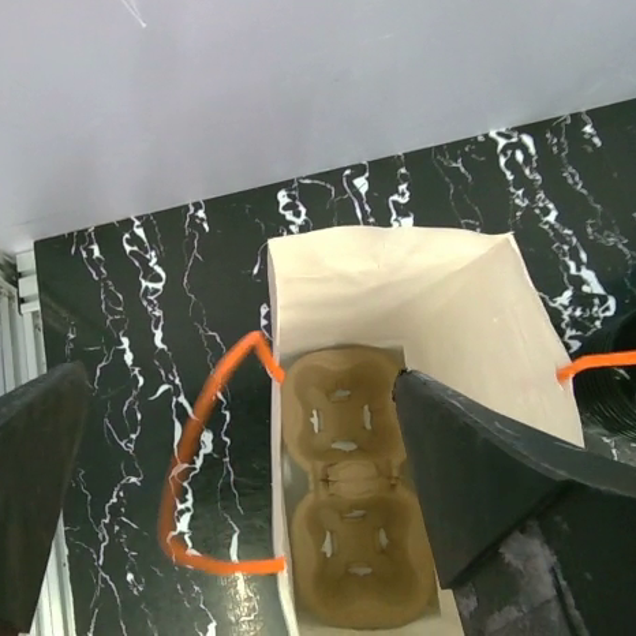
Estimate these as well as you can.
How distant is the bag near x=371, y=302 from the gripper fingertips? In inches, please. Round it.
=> The fingertips are 8 inches from the bag near x=371, y=302.
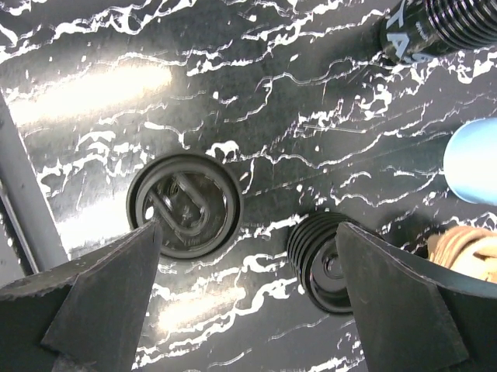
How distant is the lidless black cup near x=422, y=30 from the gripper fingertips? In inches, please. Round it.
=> The fingertips are 10 inches from the lidless black cup near x=422, y=30.
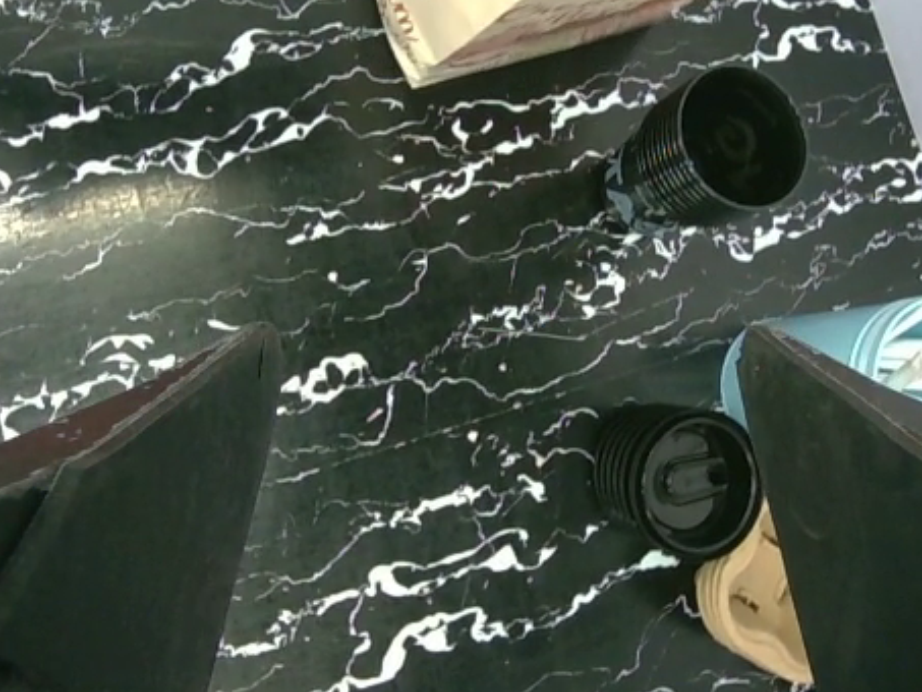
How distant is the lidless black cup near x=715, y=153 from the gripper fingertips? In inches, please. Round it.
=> The fingertips are 16 inches from the lidless black cup near x=715, y=153.
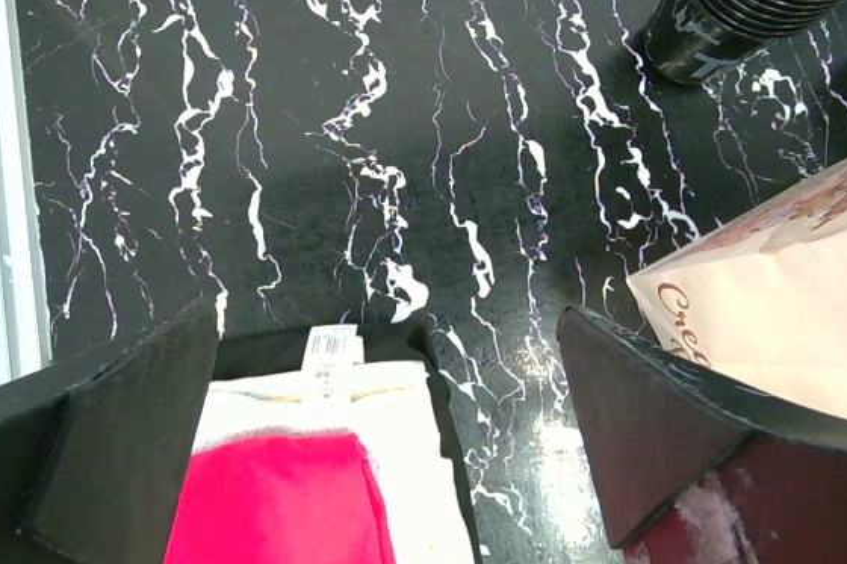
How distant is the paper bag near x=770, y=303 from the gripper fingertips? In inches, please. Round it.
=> The fingertips are 8 inches from the paper bag near x=770, y=303.
